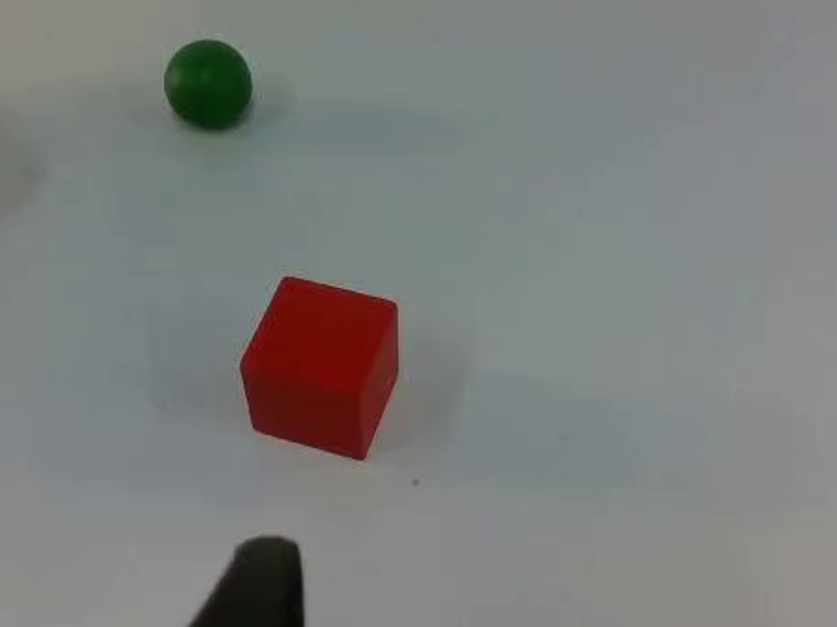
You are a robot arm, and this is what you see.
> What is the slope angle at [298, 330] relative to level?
0 degrees
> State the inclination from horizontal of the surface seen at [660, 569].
0 degrees
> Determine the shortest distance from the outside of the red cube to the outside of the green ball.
15.4 cm
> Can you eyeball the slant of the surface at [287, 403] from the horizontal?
87 degrees
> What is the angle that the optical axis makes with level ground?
50 degrees
